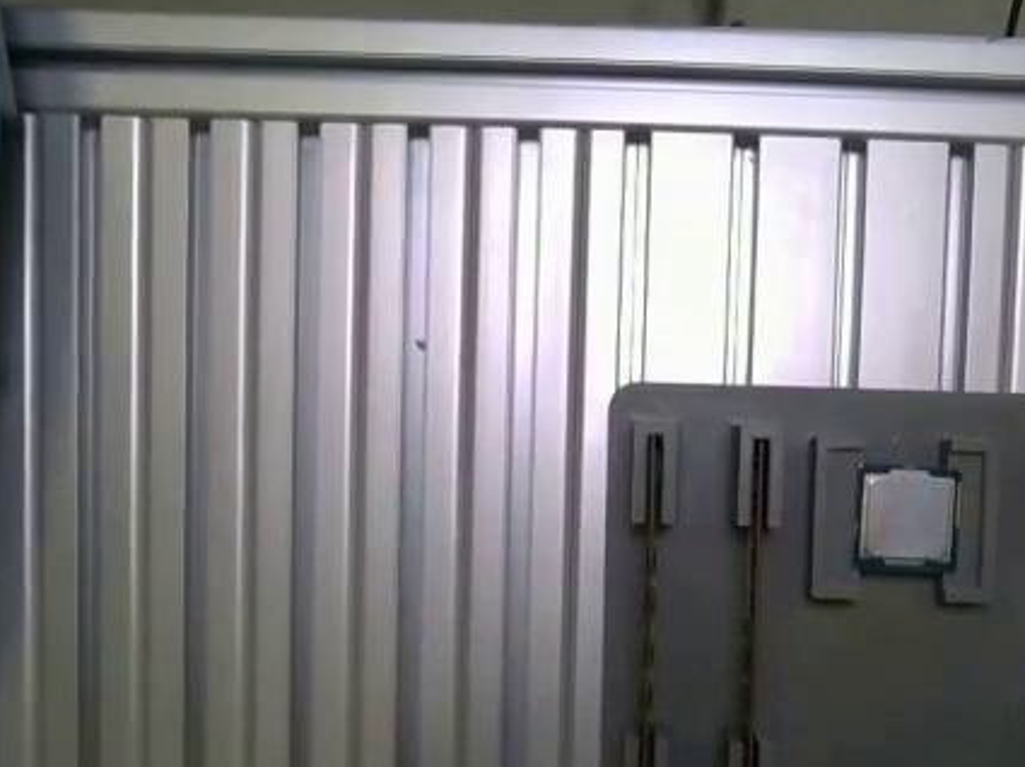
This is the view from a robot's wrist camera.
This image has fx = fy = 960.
Input: The square silver processor chip — how wide is it in reality? Give it in cm. No need to be exact. Digits only.
Output: 3
Input: What's the distance from my viewpoint to the square silver processor chip? Give it in cm. No need to be exact. Digits only.
Output: 33
